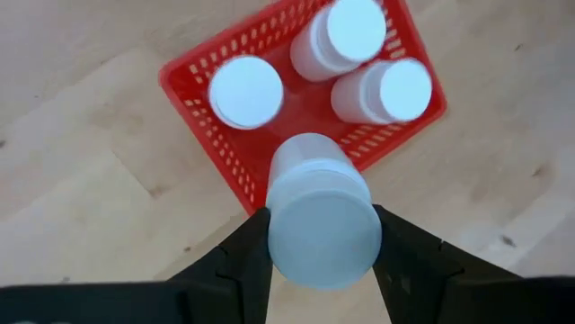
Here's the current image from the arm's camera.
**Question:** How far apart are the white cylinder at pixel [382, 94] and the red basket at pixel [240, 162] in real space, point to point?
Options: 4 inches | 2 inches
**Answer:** 4 inches

